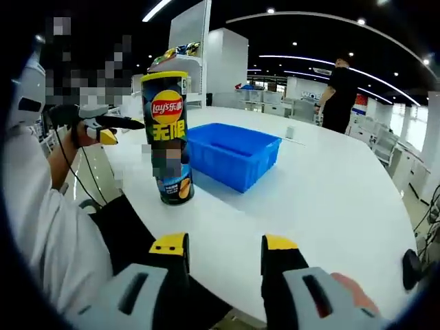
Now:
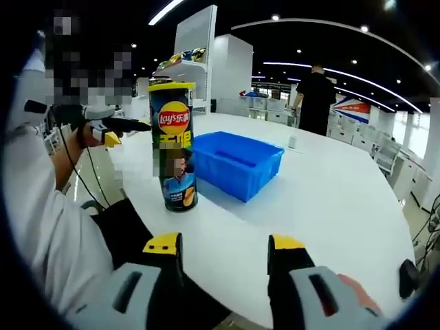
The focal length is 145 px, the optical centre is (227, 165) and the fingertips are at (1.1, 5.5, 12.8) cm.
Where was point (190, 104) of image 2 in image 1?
[184, 92]
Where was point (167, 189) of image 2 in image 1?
[162, 181]
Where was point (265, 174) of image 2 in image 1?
[262, 163]
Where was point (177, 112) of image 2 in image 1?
[170, 101]
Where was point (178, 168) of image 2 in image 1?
[172, 159]
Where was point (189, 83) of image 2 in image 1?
[182, 72]
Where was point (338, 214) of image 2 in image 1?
[337, 205]
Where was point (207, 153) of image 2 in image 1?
[202, 144]
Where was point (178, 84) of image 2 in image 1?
[171, 72]
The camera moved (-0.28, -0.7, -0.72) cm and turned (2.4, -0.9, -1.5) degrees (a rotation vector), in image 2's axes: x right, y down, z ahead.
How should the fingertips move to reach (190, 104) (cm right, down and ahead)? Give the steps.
Same point in image 1: (184, 92)
Lens distortion: too large to triangulate
Estimated depth ≈ 18.1 cm
Right of the camera ≈ -5.0 cm
Down from the camera ≈ -8.4 cm
Offset = (right, down, depth) − fingertips = (-5.0, -8.4, 18.1) − (1.1, 5.5, 12.8) = (-6.1, -13.9, 5.3) cm
Between the fingers? no
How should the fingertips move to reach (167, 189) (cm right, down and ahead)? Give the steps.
Same point in image 1: (162, 181)
Lens distortion: small
With the camera's turn undone = (162, 181) rotated by (-2.4, 0.9, 1.5) degrees = (164, 185)
Shift in y = 185 − 189 = -4 px, too small to triangulate
Estimated depth ≈ 22.0 cm
Right of the camera ≈ -9.7 cm
Down from the camera ≈ 3.9 cm
Offset = (right, down, depth) − fingertips = (-9.7, 3.9, 22.0) − (1.1, 5.5, 12.8) = (-10.8, -1.6, 9.2) cm
Between the fingers? no
